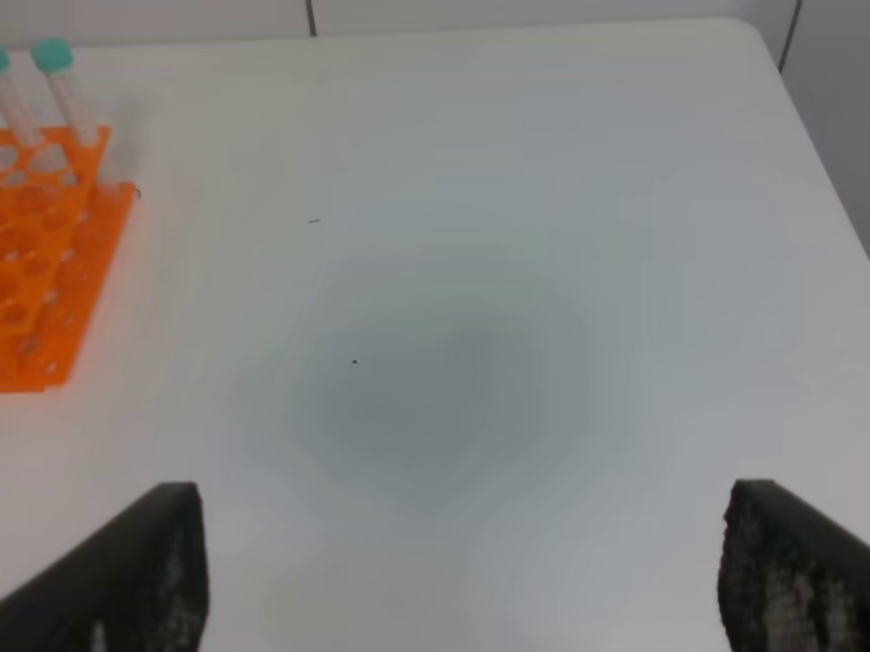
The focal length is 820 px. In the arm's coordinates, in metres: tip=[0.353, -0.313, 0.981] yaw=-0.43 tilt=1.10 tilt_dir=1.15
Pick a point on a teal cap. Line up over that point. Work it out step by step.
Teal cap: pixel (52, 55)
Going straight down, the gripper lands: below the image
Gap right in the image ~ -0.216 m
Gap up in the image ~ 0.364 m
Image right, in the arm's axes = (cos(yaw), sin(yaw)) = (cos(-0.43), sin(-0.43)) = (0.909, -0.417)
Image up, in the arm's axes = (-sin(yaw), cos(yaw)) = (0.417, 0.909)
Move = gap right * image right + gap up * image up = -0.216 * (0.909, -0.417) + 0.364 * (0.417, 0.909) = (-0.045, 0.421) m
Goal = tip + move = (0.353, -0.313) + (-0.045, 0.421) = (0.308, 0.108) m
Distance to move = sqrt((-0.045)**2 + 0.421**2) = 0.423 m
Already lined up (within 0.02 m)? 0.423 >= 0.02, so no
